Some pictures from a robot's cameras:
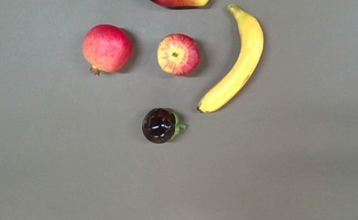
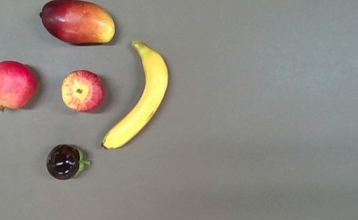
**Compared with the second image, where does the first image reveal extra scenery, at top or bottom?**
bottom

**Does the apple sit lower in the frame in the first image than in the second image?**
no

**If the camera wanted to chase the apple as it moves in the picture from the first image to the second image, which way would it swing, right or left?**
left

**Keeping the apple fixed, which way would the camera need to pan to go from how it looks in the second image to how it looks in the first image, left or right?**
left

